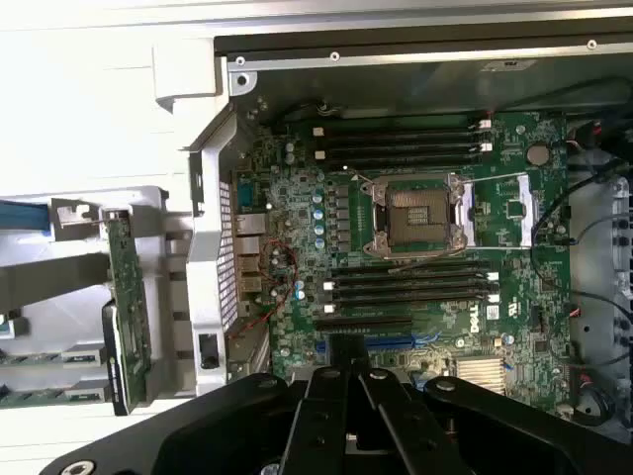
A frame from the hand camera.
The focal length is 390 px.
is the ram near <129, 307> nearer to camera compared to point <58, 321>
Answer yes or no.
Yes
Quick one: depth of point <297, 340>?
The depth is 36.8 centimeters.
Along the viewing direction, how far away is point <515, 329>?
36.6 centimeters or so.
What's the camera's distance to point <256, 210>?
The depth is 35.3 centimeters.
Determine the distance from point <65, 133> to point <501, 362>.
About 47.5 centimeters.
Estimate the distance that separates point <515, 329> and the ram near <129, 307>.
Somewhere around 34.8 centimeters.
